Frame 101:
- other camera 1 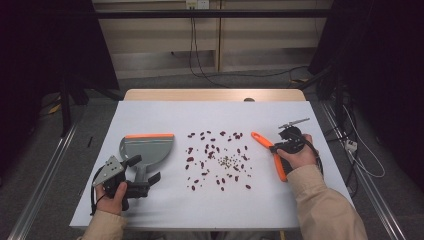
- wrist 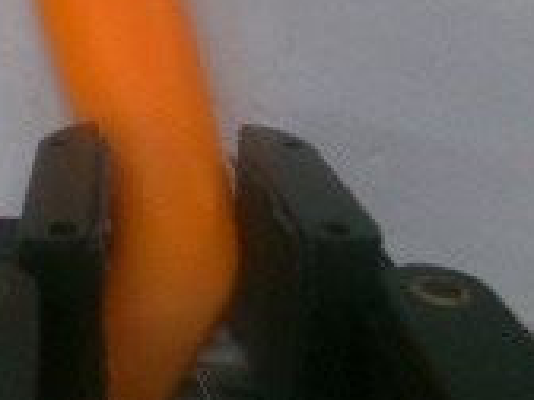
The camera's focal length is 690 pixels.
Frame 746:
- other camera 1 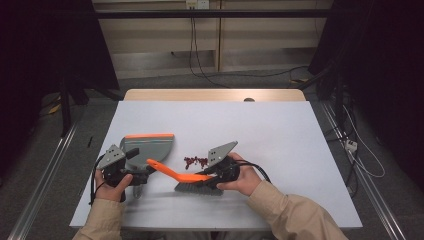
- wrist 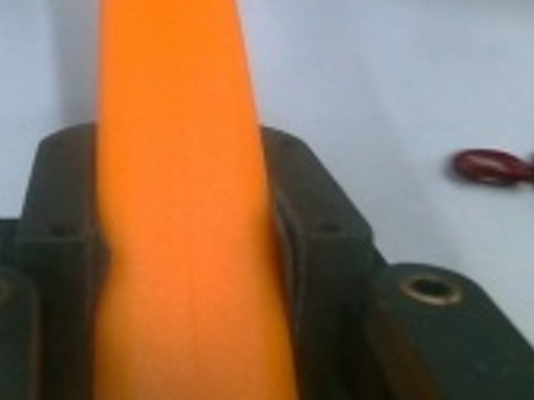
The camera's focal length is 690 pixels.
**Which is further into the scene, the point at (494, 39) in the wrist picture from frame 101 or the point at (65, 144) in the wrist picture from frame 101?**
the point at (494, 39) in the wrist picture from frame 101

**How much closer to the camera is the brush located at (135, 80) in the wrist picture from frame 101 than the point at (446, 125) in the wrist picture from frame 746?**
9.3 cm

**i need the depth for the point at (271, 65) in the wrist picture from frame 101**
12.4 cm

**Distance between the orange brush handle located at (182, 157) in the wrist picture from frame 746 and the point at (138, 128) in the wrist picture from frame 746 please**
0.7 cm

